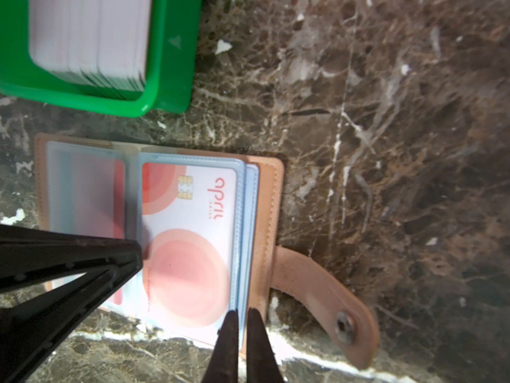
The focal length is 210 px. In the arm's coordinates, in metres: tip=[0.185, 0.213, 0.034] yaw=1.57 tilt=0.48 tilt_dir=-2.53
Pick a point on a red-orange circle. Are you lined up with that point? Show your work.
Red-orange circle: pixel (186, 278)
Where the gripper would land: (250, 299)
Offset right in the image ≈ -0.036 m
Offset up in the image ≈ 0.007 m
Image right, in the arm's axes = (cos(yaw), sin(yaw)) = (cos(1.57), sin(1.57)) = (0.001, 1.000)
Image up, in the arm's axes = (-sin(yaw), cos(yaw)) = (-1.000, 0.001)
Move = offset right * image right + offset up * image up = -0.036 * (0.001, 1.000) + 0.007 * (-1.000, 0.001) = (-0.007, -0.036) m
New position = tip + move = (0.185, 0.213) + (-0.007, -0.036) = (0.178, 0.177) m
Distance to move = sqrt((-0.007)^2 + (-0.036)^2) = 0.037 m
Lined up (within 0.02 m)? 0.037 >= 0.02, so no
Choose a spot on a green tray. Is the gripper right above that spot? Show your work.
Green tray: pixel (18, 78)
Where the gripper would land: (250, 299)
Offset right in the image ≈ -0.105 m
Offset up in the image ≈ 0.101 m
Image right, in the arm's axes = (cos(yaw), sin(yaw)) = (cos(1.57), sin(1.57)) = (0.001, 1.000)
Image up, in the arm's axes = (-sin(yaw), cos(yaw)) = (-1.000, 0.001)
Move = offset right * image right + offset up * image up = -0.105 * (0.001, 1.000) + 0.101 * (-1.000, 0.001) = (-0.101, -0.105) m
New position = tip + move = (0.185, 0.213) + (-0.101, -0.105) = (0.084, 0.108) m
Distance to move = sqrt((-0.101)^2 + (-0.105)^2) = 0.146 m
Lined up (within 0.02 m)? 0.146 >= 0.02, so no
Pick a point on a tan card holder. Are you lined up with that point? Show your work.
Tan card holder: pixel (284, 270)
Where the gripper would land: (250, 299)
Offset right in the image ≈ 0.016 m
Offset up in the image ≈ 0.015 m
Image right, in the arm's axes = (cos(yaw), sin(yaw)) = (cos(1.57), sin(1.57)) = (0.001, 1.000)
Image up, in the arm's axes = (-sin(yaw), cos(yaw)) = (-1.000, 0.001)
Move = offset right * image right + offset up * image up = 0.016 * (0.001, 1.000) + 0.015 * (-1.000, 0.001) = (-0.015, 0.016) m
New position = tip + move = (0.185, 0.213) + (-0.015, 0.016) = (0.170, 0.229) m
Distance to move = sqrt((-0.015)^2 + 0.016^2) = 0.022 m
Lined up (within 0.02 m)? 0.022 >= 0.02, so no
